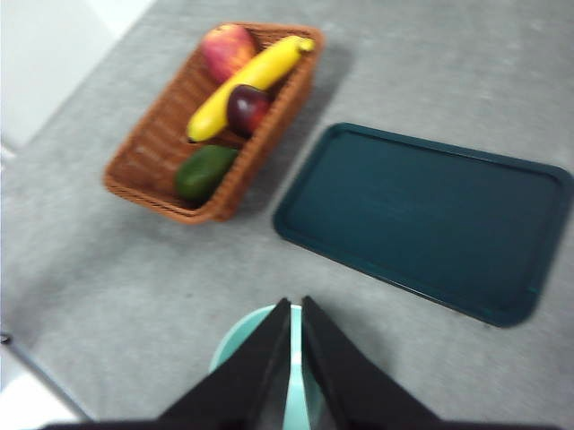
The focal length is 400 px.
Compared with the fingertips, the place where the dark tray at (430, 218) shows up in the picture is higher.
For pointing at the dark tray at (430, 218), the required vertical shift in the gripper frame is down.
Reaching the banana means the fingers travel 62 mm left, 46 mm up and 425 mm forward.
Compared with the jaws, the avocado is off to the left.
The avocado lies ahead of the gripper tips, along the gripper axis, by 339 mm.
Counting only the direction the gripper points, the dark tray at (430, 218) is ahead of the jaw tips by 268 mm.
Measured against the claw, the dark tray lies right.
